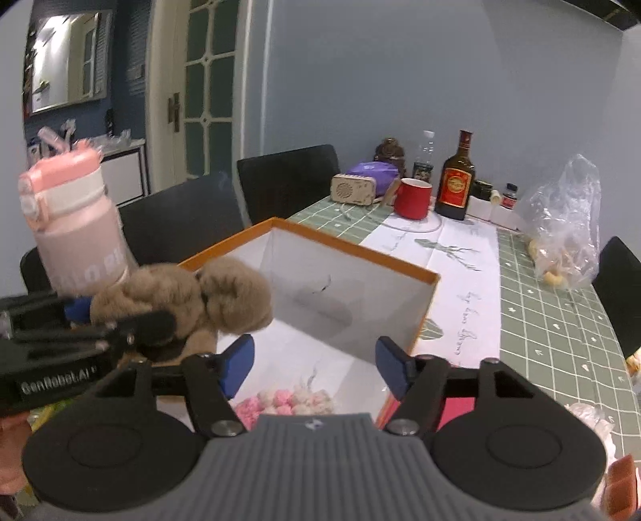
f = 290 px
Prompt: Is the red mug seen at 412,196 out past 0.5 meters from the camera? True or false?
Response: True

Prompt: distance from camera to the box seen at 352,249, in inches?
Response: 12.9 inches

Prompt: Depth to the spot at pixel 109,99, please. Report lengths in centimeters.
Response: 150.1 centimeters

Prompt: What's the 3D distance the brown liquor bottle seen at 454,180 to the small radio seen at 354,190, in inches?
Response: 10.8 inches

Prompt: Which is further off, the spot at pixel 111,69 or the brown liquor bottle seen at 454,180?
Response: The spot at pixel 111,69

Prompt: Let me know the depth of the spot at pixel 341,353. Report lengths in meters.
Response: 0.336 meters

